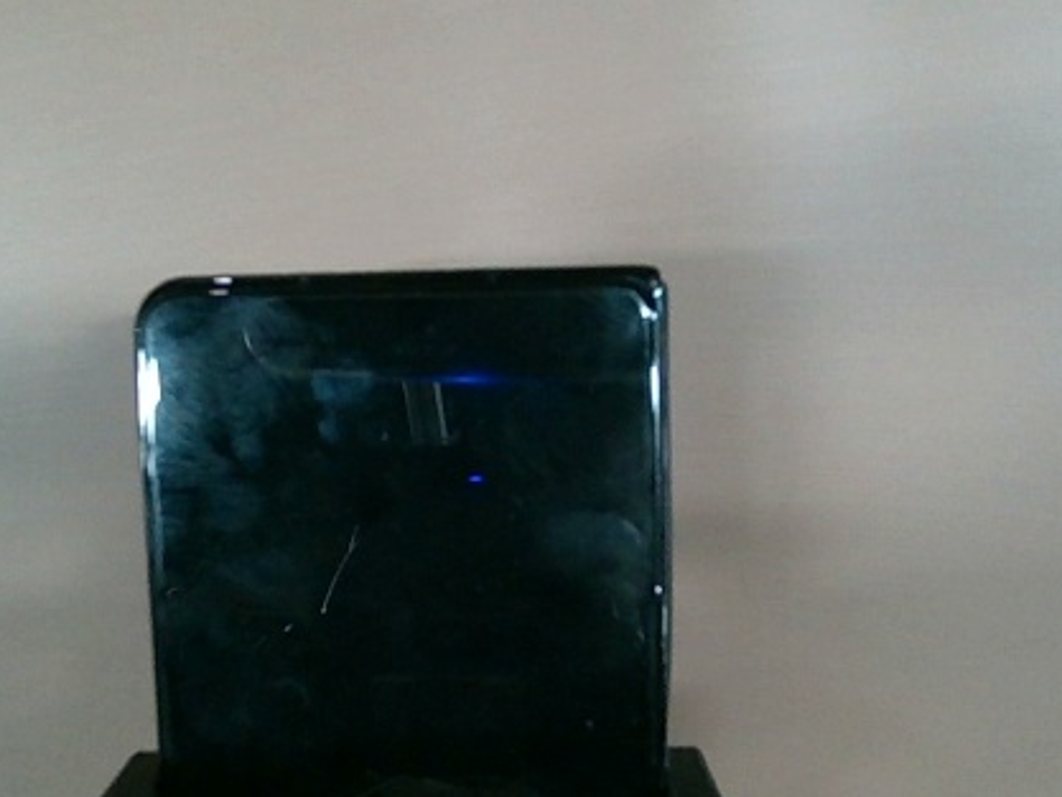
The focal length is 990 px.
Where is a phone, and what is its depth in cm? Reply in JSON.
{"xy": [408, 502], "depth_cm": 13.1}
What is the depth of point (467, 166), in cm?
16.7
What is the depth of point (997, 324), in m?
0.174
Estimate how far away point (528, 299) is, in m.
0.129
